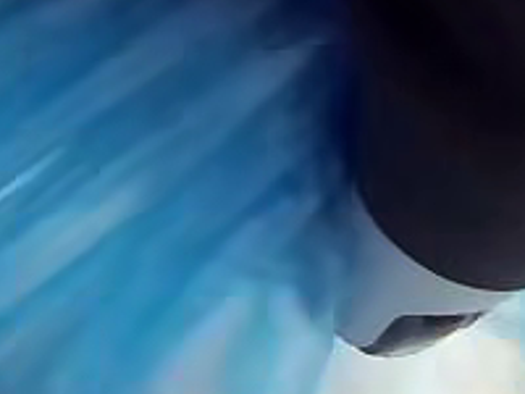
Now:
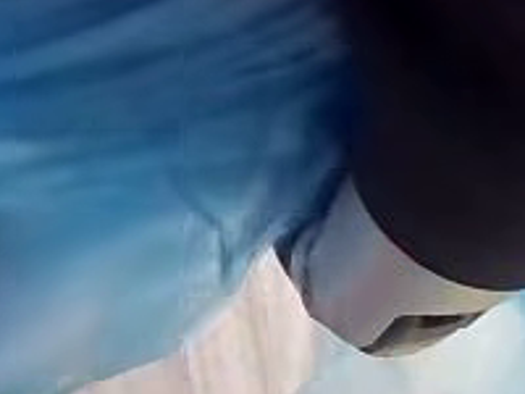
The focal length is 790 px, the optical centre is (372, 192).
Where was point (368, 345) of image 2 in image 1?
on the gripper
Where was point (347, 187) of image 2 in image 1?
on the gripper
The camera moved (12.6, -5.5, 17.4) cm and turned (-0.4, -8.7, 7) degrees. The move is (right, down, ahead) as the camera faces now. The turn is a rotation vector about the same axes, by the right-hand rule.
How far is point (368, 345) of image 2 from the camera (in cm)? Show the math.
Match in image 1: it moves with the camera, so can't triangulate
Depth ~ 13.3 cm
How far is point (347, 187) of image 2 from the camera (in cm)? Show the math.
Match in image 1: it moves with the camera, so can't triangulate
Depth ~ 10.6 cm
